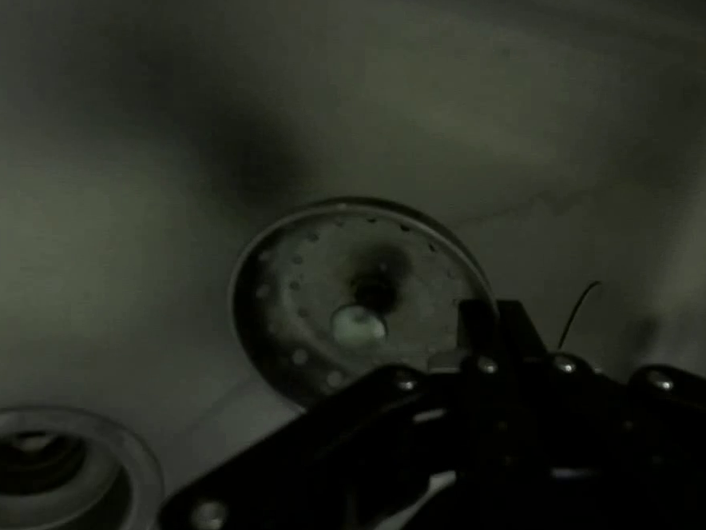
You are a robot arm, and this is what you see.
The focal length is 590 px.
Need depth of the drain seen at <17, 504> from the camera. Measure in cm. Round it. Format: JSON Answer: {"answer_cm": 30}
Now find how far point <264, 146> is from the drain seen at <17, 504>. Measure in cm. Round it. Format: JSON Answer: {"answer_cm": 22}
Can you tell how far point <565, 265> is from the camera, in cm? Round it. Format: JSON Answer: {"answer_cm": 32}
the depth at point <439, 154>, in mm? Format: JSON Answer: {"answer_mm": 263}
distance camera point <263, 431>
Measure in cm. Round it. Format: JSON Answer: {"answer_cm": 29}
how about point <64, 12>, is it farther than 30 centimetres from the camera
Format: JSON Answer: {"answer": false}
